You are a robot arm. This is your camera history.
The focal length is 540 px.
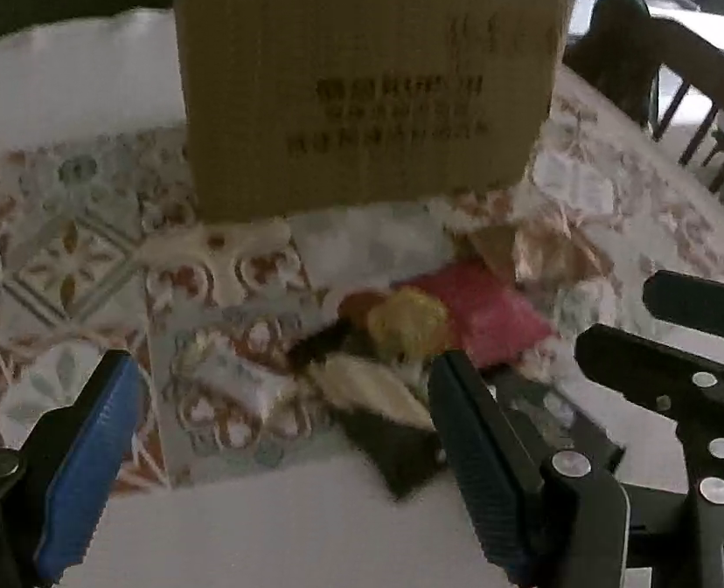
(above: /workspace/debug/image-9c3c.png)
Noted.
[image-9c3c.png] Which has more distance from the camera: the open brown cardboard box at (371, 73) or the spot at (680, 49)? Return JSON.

{"value": "spot at (680, 49)"}

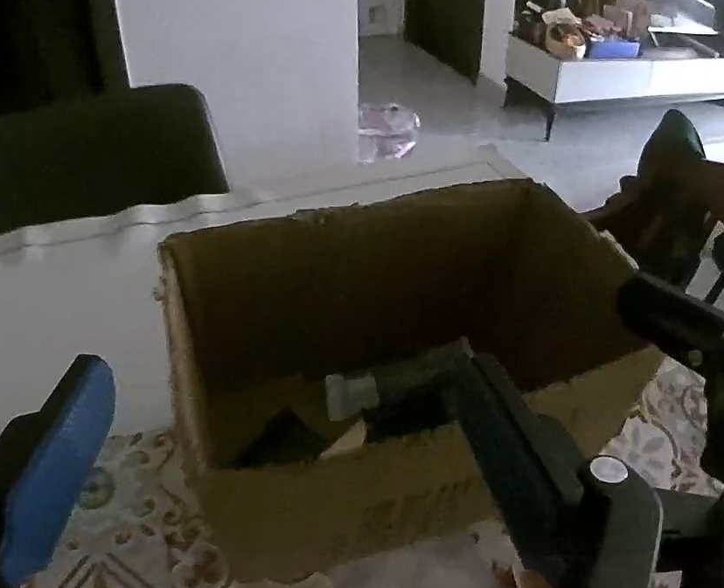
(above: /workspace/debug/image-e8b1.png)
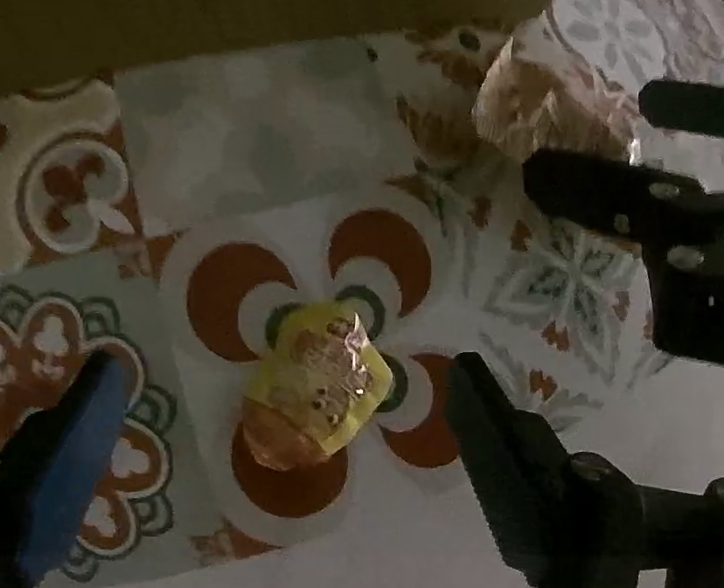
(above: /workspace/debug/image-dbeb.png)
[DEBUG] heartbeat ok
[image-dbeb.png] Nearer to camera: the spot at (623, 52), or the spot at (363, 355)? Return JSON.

{"value": "spot at (363, 355)"}

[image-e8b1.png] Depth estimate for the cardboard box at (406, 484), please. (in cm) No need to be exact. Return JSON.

{"value_cm": 22}

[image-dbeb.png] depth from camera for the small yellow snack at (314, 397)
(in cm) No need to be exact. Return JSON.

{"value_cm": 14}

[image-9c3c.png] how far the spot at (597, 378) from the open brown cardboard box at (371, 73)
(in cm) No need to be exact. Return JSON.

{"value_cm": 20}

